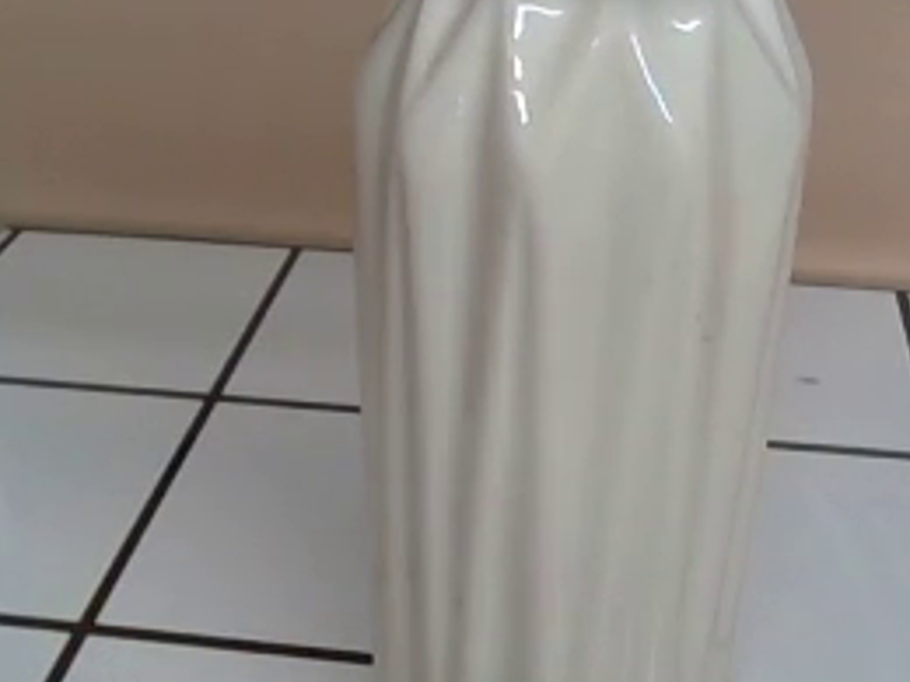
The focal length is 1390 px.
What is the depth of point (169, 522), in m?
0.338
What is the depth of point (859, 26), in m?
0.440
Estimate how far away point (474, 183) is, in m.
0.160
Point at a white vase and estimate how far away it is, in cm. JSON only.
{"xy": [589, 78], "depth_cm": 15.1}
